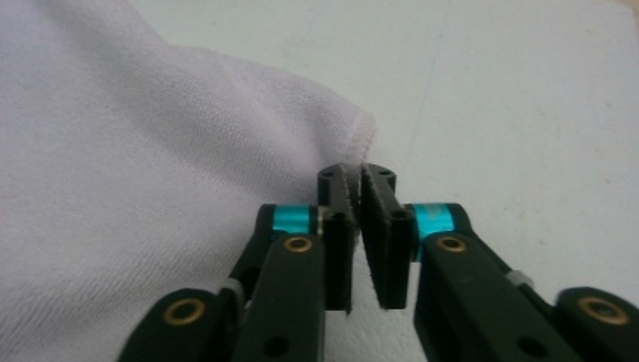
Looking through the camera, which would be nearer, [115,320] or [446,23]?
[115,320]

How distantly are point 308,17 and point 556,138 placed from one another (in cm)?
15.1

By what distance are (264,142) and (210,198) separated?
28 millimetres

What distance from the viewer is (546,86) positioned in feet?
0.610

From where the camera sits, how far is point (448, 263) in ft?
0.209

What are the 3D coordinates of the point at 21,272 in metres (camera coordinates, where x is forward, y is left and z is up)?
(0.091, 0.083, -0.026)

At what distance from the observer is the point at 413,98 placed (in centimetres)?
17.0

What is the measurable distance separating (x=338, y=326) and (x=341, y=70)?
12.5 centimetres

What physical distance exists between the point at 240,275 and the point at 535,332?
5.1 centimetres

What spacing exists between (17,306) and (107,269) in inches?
0.87

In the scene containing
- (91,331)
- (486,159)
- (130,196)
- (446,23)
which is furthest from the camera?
(446,23)

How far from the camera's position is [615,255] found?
140 mm

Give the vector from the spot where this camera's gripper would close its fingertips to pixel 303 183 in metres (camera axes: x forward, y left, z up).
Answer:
(0.009, 0.015, 0.006)

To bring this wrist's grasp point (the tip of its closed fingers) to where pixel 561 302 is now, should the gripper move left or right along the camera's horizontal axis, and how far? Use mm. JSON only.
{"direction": "right", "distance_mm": 32}

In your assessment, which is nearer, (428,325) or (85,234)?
(428,325)

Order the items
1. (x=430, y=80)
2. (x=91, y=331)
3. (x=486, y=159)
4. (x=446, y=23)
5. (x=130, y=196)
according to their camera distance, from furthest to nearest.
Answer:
(x=446, y=23), (x=430, y=80), (x=486, y=159), (x=130, y=196), (x=91, y=331)

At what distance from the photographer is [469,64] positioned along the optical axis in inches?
7.40

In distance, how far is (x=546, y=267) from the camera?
13.4 centimetres

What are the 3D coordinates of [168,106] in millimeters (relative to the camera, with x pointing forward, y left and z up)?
(127, 59, 29)

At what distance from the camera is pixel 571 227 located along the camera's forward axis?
0.144 meters

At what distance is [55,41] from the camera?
0.479 ft

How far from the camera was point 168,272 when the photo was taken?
97mm

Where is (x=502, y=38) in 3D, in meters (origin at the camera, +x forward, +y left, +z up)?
(0.202, -0.114, 0.088)

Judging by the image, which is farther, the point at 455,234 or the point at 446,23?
the point at 446,23

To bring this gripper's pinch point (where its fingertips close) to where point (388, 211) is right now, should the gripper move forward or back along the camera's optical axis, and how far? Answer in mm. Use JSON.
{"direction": "back", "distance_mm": 34}

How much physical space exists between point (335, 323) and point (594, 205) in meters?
0.133

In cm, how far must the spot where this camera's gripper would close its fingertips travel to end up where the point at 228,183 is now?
4.4
